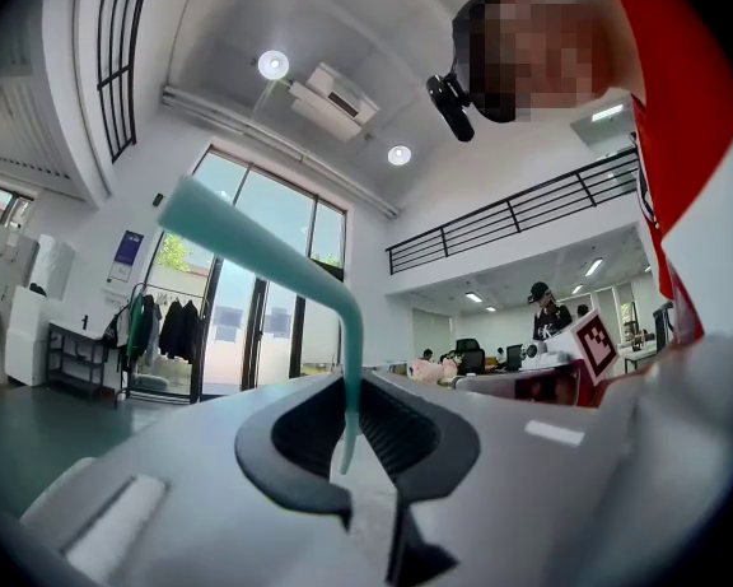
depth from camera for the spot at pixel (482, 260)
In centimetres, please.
About 338.9 centimetres
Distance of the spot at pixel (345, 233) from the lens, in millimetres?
About 4540 millimetres
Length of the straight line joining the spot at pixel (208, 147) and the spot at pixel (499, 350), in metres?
About 9.897 metres
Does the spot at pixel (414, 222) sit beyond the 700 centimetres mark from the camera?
No
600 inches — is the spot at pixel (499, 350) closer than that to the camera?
Yes
